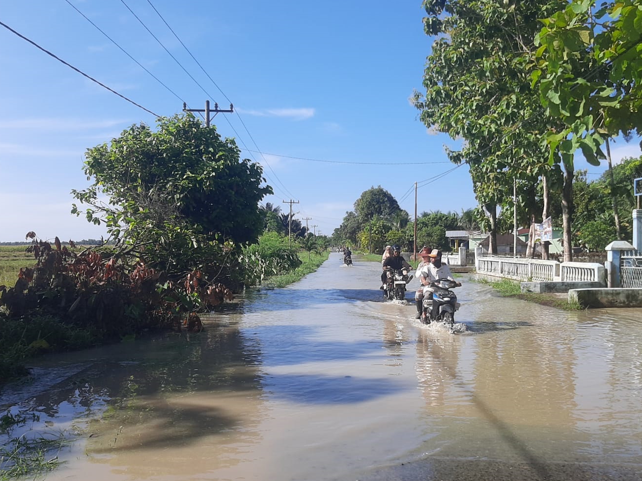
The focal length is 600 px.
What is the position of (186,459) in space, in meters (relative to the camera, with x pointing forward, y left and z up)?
(4.61, 1.02, -1.67)

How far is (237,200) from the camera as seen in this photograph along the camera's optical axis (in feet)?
54.7

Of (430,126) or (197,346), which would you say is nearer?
(197,346)

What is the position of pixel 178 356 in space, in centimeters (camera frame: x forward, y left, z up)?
(910, 213, -174)

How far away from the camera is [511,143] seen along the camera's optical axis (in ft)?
52.7

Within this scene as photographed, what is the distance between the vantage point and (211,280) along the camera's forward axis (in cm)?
1435

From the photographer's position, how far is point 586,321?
40.7 ft

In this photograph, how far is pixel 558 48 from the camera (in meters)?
5.23

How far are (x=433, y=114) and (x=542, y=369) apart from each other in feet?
70.1

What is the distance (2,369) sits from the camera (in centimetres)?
744

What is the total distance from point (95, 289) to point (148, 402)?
4755mm

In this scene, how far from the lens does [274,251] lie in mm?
35713

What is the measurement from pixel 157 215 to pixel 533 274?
15099mm

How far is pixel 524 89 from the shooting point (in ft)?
57.3

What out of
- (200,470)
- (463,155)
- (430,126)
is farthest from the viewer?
(430,126)

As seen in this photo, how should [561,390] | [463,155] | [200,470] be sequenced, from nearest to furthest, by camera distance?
[200,470]
[561,390]
[463,155]

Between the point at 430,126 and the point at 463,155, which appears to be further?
the point at 430,126

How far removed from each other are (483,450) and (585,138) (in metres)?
2.82

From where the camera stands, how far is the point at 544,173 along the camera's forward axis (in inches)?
779

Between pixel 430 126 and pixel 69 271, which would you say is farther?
pixel 430 126

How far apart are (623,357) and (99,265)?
8.71m

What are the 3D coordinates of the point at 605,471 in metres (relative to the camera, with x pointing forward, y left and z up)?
(4.13, -2.00, -1.63)

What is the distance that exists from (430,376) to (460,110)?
1219 cm
